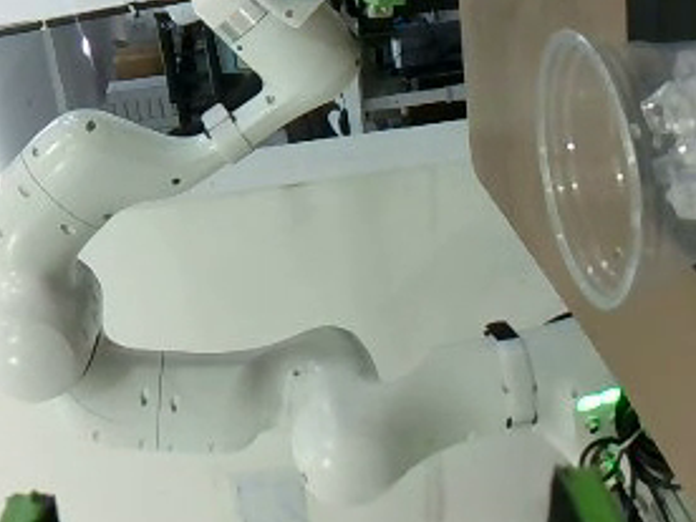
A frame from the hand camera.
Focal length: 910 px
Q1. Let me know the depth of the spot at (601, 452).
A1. around 91.6 cm

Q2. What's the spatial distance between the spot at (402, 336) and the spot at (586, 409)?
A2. around 119.9 cm

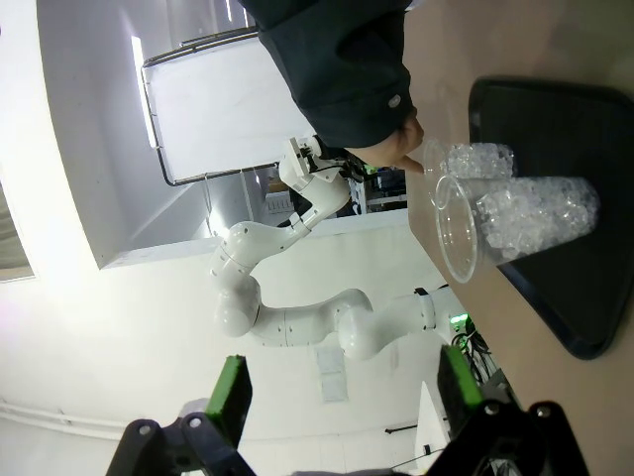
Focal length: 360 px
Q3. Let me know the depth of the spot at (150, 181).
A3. around 299.8 cm

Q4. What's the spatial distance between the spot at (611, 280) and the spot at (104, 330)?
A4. around 280.8 cm

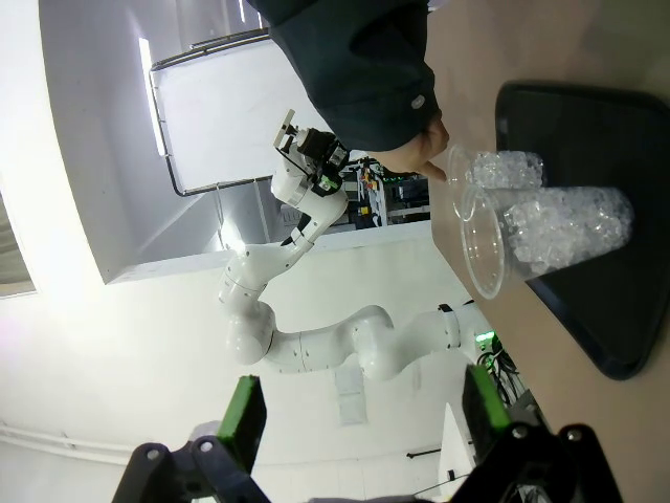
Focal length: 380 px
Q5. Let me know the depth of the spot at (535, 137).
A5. around 39.4 cm

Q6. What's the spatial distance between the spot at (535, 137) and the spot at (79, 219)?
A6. around 236.3 cm

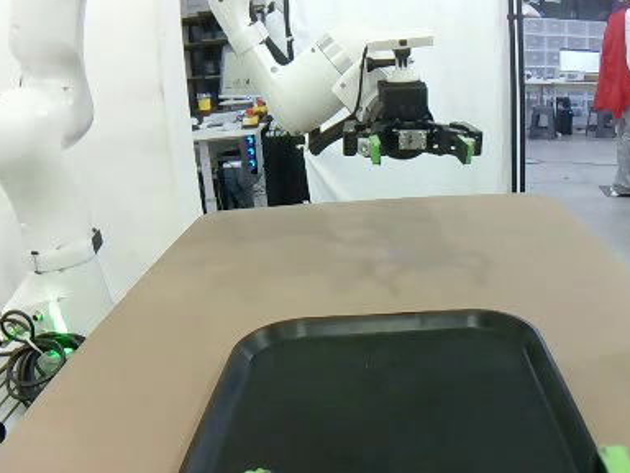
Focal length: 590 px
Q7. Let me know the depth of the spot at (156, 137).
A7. around 177.9 cm

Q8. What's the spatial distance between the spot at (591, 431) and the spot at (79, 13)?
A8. around 77.1 cm

